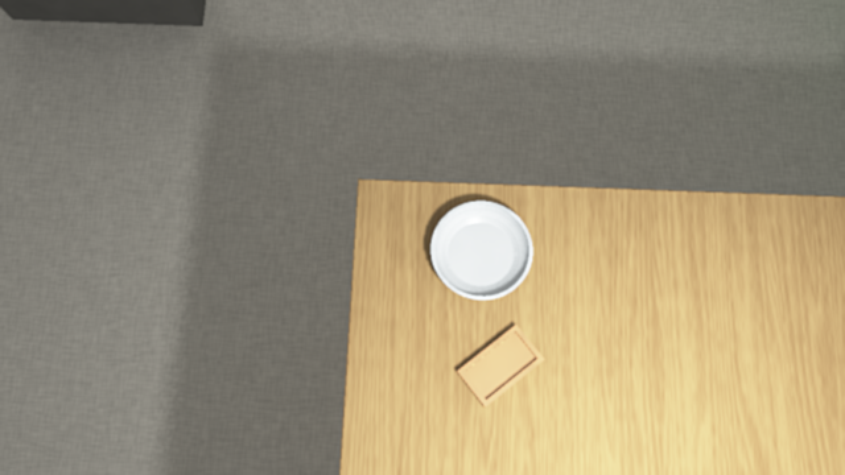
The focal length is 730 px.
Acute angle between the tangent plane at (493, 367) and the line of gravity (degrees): 90 degrees
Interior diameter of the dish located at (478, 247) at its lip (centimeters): 12.8 centimeters
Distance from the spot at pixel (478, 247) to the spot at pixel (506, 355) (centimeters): 15.2 centimeters
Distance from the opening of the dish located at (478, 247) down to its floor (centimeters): 2.2 centimeters
